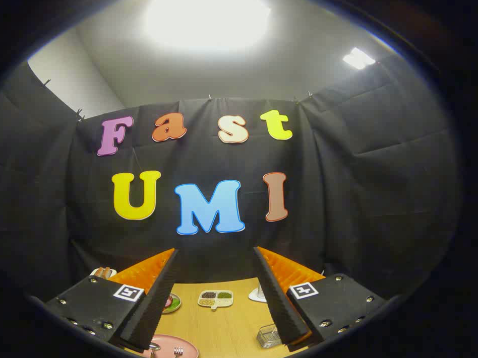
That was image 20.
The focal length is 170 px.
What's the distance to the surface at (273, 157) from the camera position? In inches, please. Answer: 36.6 inches
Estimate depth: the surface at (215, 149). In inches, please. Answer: 34.1 inches
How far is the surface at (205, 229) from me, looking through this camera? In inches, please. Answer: 30.9 inches
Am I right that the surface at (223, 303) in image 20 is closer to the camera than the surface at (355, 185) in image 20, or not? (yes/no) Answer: yes
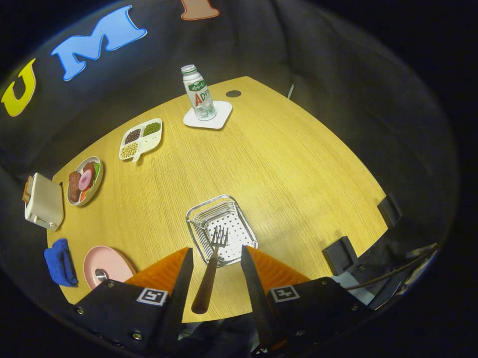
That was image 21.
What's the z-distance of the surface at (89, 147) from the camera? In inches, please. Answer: 19.6 inches
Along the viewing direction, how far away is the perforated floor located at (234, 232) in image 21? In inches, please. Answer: 10.9 inches
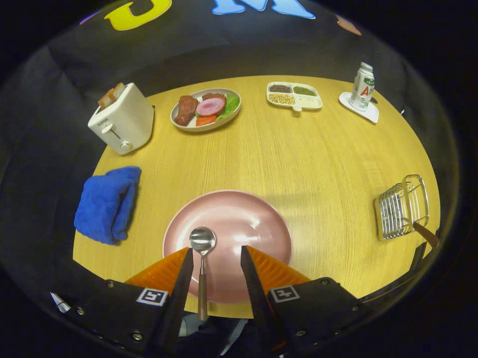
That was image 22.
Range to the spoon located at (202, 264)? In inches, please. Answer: 8.7 inches
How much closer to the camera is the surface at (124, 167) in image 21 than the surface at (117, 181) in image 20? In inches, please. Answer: 12.5 inches
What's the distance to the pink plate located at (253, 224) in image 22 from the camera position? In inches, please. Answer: 9.9 inches
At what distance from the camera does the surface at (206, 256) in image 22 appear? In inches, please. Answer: 9.3 inches
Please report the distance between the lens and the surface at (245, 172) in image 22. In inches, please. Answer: 12.4 inches
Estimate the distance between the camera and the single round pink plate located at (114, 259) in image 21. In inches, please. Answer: 9.8 inches
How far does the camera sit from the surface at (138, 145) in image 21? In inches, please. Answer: 16.7 inches
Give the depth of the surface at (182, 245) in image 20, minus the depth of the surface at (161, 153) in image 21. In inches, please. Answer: 13.1 inches
